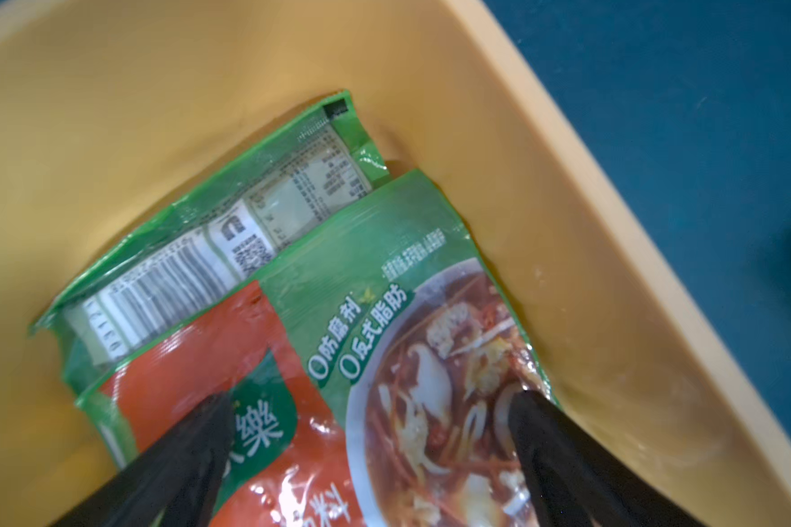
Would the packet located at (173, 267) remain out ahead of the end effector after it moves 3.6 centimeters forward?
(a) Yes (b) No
b
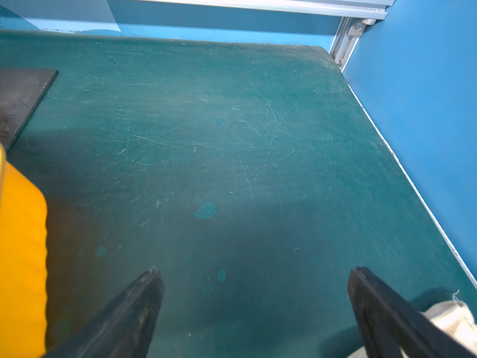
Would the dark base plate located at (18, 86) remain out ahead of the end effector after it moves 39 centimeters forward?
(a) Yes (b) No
b
